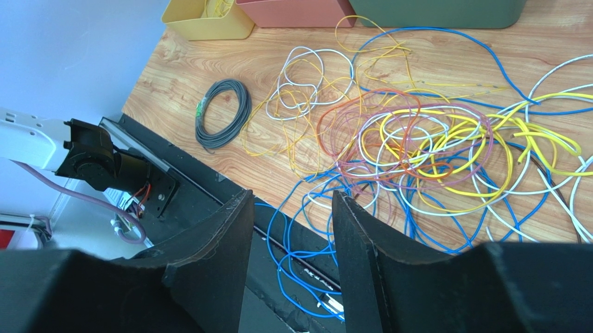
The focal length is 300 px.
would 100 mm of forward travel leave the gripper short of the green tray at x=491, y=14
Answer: Yes
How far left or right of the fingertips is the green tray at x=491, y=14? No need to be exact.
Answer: Right 20 cm
